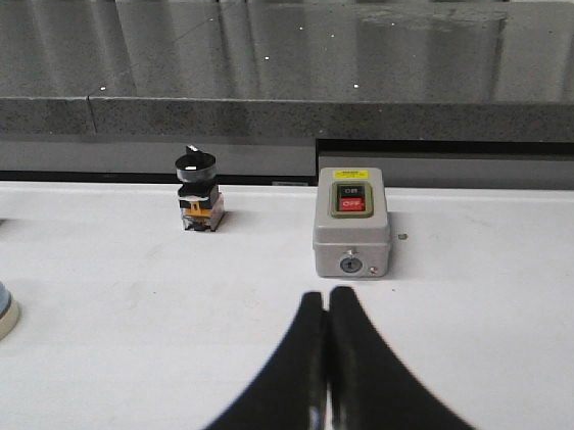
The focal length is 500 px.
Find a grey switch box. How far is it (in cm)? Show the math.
Pixel: (350, 227)
Edges: (315, 222), (388, 222)
Size in pixels = 388 - 315 = 73 px
Physical size: about 5.5 cm
Distance = focal length * physical size / size in pixels = 500 * 5.5 / 73 = 37.7 cm
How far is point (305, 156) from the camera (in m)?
0.524
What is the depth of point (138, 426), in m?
0.285
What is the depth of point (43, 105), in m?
0.501
